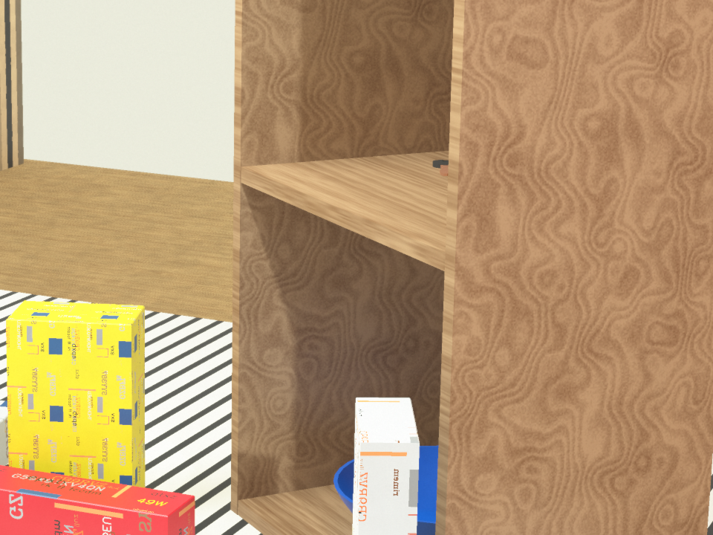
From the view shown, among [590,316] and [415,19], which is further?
[415,19]

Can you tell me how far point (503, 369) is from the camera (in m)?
1.26

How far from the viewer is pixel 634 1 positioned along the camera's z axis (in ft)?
4.07

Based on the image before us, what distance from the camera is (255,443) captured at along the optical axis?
154.9 cm

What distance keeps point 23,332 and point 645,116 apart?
0.53 metres

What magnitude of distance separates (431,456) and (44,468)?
0.31 m

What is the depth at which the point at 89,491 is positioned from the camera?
1.48 metres

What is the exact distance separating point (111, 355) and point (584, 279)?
0.42 meters

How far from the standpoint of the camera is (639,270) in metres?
1.29

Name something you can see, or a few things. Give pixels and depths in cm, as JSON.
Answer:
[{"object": "key", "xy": [442, 166], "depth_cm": 149.6}]

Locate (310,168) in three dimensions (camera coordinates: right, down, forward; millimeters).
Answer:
(-35, -75, 1489)

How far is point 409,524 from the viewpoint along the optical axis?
120.0 cm

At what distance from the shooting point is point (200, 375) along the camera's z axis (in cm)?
191.7

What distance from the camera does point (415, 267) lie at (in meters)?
1.58

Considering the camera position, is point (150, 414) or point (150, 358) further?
point (150, 358)

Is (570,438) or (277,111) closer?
(570,438)

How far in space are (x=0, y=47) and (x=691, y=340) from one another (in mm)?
5147

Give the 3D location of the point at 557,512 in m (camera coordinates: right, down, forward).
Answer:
(0.134, 0.163, 1.305)
